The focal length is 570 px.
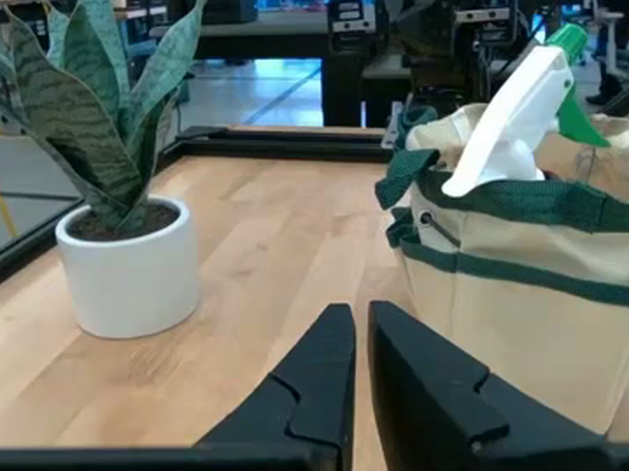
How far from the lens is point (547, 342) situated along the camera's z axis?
275mm

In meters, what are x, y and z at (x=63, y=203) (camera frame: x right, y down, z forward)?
(-1.332, -0.168, 2.967)

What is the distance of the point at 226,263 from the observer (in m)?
0.499

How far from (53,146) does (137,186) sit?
0.059 m

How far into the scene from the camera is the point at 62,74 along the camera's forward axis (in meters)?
0.300

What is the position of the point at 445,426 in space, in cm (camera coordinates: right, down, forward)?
(1.5, 2.2, 6.5)

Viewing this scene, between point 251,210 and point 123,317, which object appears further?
point 251,210

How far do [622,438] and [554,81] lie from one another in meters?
0.190

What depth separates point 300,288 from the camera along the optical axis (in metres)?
0.456

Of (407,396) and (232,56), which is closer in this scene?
(407,396)

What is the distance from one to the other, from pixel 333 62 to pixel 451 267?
0.848m

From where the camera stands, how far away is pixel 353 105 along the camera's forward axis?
107.5 centimetres

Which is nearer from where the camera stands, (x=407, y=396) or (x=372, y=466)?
(x=407, y=396)

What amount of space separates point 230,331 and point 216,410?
81 mm

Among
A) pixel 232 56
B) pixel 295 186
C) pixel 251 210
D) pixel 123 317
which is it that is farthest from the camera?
pixel 232 56

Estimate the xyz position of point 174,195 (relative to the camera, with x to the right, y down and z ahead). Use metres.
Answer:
(-0.164, -0.047, 0.656)

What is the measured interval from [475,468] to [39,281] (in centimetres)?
49.0

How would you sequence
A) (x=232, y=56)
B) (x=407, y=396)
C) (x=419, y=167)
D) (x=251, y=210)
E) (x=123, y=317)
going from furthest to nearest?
(x=232, y=56), (x=251, y=210), (x=123, y=317), (x=419, y=167), (x=407, y=396)

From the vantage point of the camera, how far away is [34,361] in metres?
0.377

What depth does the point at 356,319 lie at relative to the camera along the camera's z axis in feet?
1.358

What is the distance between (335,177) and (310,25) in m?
0.482

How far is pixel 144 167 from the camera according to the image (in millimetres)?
385

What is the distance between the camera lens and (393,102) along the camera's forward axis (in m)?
1.067
